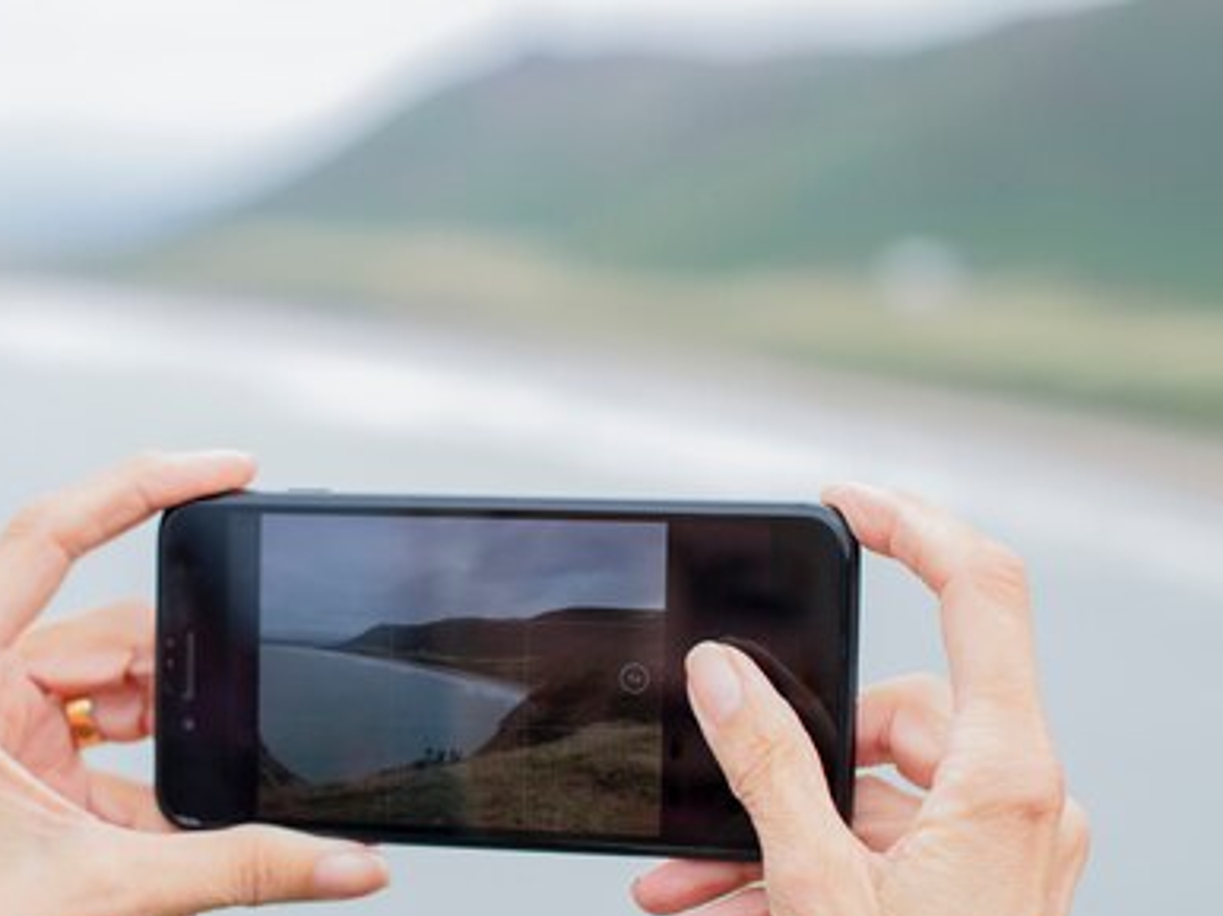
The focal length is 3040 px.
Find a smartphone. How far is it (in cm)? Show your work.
Position in the image: (486, 664)
Edges: (163, 676), (853, 651)
Apparent span = sqrt((853 - 163)^2 + (676 - 651)^2) = 690 px
Actual span: about 13.7 cm
Depth = focal length * actual span / apparent span = 3040 * 13.7 / 690 = 60.4 cm
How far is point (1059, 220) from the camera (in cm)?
73.4
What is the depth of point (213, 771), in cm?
62.1
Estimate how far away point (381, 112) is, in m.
0.779
